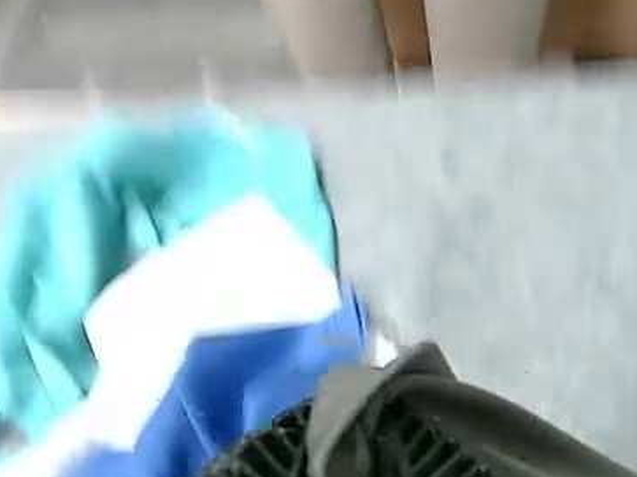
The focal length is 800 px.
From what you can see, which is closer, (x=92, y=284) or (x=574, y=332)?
(x=574, y=332)

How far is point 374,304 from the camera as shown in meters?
0.41

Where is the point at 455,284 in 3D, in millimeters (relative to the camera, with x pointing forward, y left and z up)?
(406, -70, -24)

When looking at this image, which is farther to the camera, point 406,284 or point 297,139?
point 297,139

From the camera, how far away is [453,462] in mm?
107

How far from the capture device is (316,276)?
42.6 cm

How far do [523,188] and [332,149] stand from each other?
0.12m

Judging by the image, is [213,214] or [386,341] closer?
[386,341]

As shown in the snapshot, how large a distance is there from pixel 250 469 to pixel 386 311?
0.30 meters

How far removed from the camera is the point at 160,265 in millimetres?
458

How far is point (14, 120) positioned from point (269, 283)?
0.25m

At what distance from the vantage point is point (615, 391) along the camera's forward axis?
0.35m

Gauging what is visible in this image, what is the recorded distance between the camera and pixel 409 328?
40.1 centimetres

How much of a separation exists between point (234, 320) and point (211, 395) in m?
0.05

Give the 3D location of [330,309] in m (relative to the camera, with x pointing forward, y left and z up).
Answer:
(0.412, -0.006, -0.037)

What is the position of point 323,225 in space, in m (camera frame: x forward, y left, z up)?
(0.445, -0.003, 0.007)

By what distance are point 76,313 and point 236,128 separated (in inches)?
5.66

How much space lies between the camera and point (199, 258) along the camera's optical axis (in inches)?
17.83

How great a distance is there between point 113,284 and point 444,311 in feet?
0.62

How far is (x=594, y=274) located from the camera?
384 millimetres

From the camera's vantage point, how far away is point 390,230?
43.6cm
